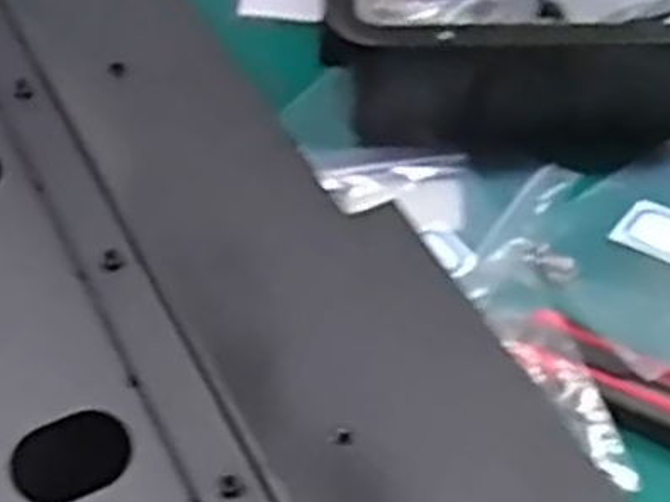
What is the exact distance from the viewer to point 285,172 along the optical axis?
0.39 metres

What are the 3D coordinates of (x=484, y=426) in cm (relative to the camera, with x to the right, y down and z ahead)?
(4.2, 5.0, 33.1)

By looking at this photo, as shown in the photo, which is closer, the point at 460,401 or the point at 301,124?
the point at 460,401

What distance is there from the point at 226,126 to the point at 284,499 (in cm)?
14.5

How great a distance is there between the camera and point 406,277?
0.36m

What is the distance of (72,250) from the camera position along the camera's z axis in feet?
1.17

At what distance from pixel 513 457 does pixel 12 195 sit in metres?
0.18

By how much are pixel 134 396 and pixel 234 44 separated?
29.0cm

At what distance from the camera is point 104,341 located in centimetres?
33.7

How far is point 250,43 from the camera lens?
0.59 metres

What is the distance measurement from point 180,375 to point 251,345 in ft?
0.08

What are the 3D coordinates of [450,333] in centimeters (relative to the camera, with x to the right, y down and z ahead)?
(3.5, 2.5, 35.1)

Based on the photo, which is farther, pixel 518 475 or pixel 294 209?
pixel 294 209

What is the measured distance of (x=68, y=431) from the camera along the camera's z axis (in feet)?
1.05

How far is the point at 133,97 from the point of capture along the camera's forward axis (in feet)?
1.33

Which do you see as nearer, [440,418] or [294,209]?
[440,418]

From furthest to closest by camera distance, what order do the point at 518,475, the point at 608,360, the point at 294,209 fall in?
the point at 608,360 > the point at 294,209 > the point at 518,475

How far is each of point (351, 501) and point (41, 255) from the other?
0.12 metres

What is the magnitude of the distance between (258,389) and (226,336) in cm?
2.1

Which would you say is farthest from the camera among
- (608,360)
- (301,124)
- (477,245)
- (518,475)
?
(301,124)

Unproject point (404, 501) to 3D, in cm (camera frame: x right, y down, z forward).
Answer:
(1.9, 6.8, 31.7)

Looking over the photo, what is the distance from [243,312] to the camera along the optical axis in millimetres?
351

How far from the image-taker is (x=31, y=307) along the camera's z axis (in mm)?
340
